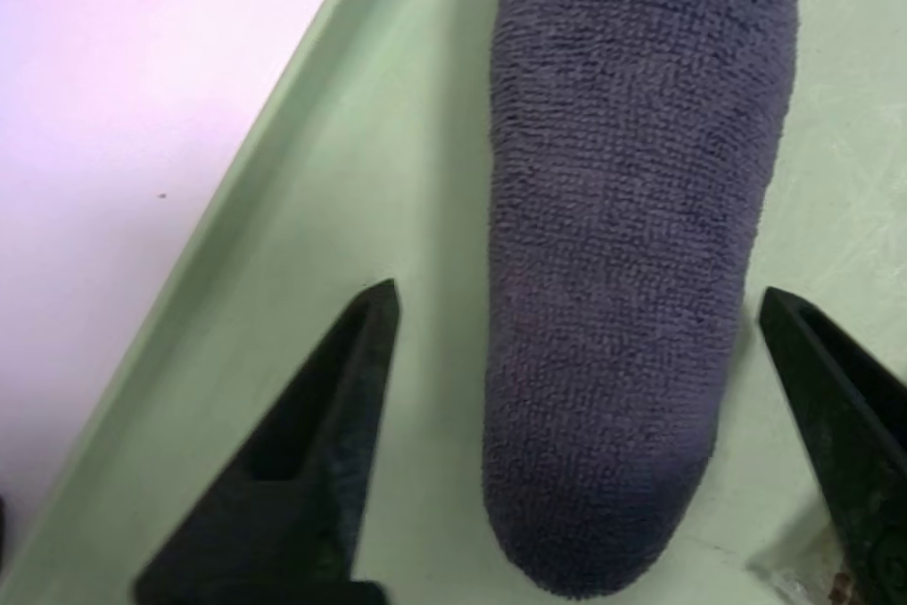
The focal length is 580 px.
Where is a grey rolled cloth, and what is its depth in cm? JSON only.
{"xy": [626, 294], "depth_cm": 9.1}
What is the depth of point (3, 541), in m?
0.15
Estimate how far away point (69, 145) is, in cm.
14.0
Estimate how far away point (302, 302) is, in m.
0.14
